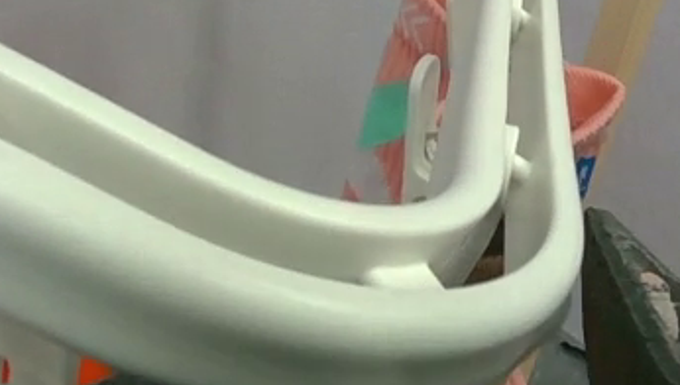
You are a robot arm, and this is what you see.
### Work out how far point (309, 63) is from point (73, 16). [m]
Looks like 0.199m.

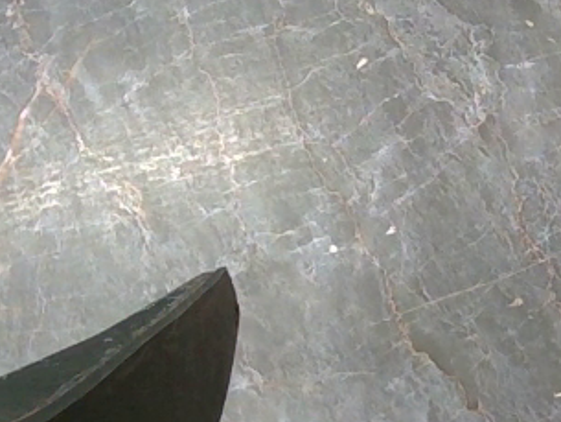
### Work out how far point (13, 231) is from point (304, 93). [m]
Looks like 0.126m.

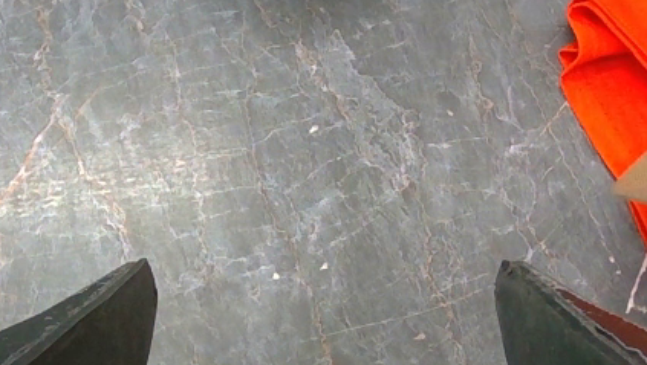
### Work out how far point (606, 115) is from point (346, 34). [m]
Looks like 0.149m.

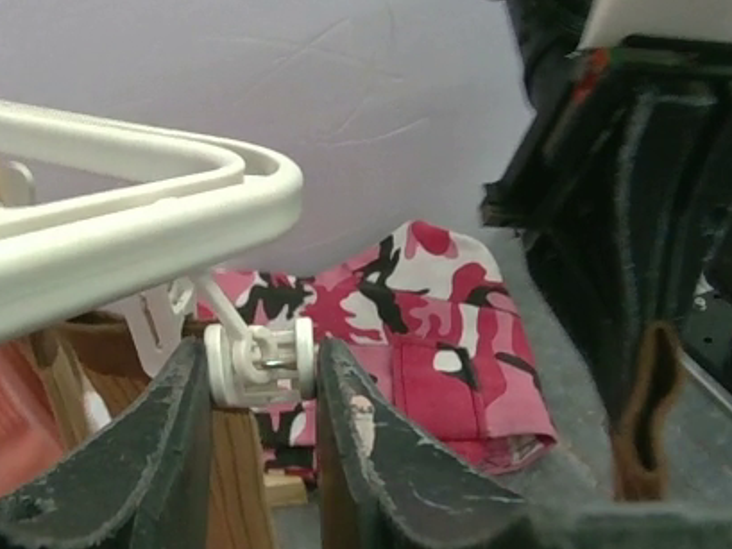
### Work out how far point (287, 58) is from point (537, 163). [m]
Looks like 0.418m.

